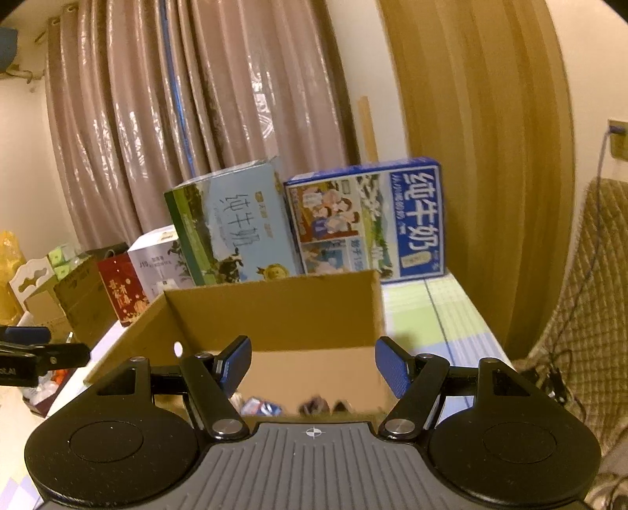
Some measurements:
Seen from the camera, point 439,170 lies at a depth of 18.0 inches.
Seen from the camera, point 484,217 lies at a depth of 23.3 inches.
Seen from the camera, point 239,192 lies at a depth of 18.4 inches.
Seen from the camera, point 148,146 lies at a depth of 50.7 inches.
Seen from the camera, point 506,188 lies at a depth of 22.0 inches.
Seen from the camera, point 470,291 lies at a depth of 26.6 inches.
